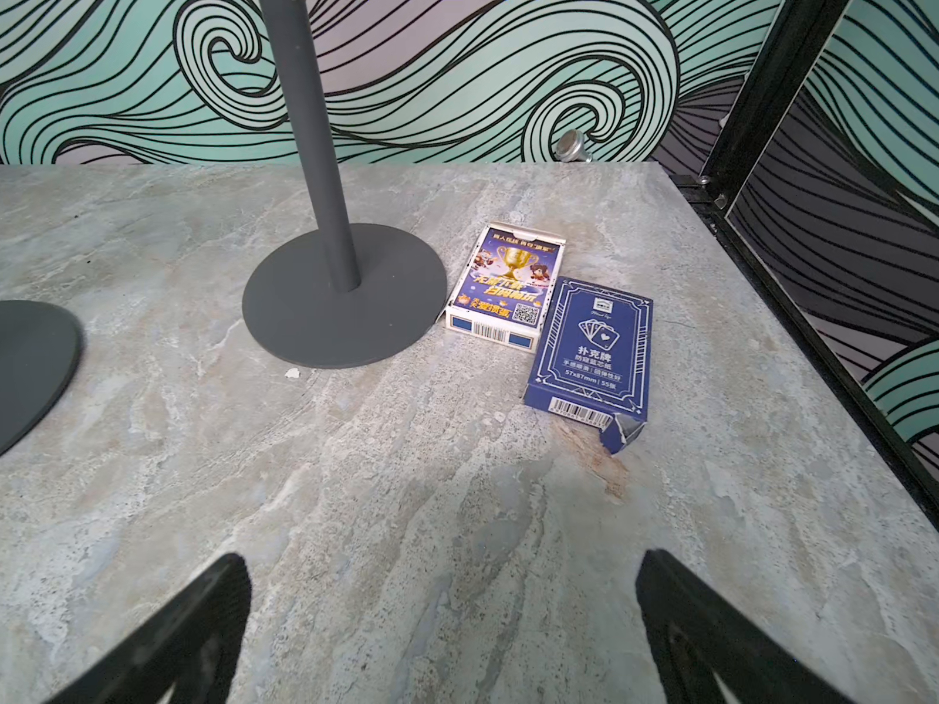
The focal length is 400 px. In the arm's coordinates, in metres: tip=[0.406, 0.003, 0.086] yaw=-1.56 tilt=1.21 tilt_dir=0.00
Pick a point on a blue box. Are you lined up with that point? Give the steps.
Blue box: at (587, 382)
Going straight down, the gripper lands at: (431, 637)
Error right in the picture: about 0.082 m
Error up in the picture: about 0.104 m
Picture right, in the arm's axes = (cos(yaw), sin(yaw)) = (cos(-1.56), sin(-1.56)) = (0.011, -1.000)
Picture up, in the arm's axes = (-sin(yaw), cos(yaw)) = (1.000, 0.011)
Move = error right * picture right + error up * picture up = 0.082 * (0.011, -1.000) + 0.104 * (1.000, 0.011) = (0.105, -0.081) m
Goal = tip + move = (0.406, 0.003) + (0.105, -0.081) = (0.511, -0.078) m
Distance to move = sqrt(0.105^2 + (-0.081)^2) = 0.133 m
Lined up (within 0.02 m)? 0.133 >= 0.02, so no
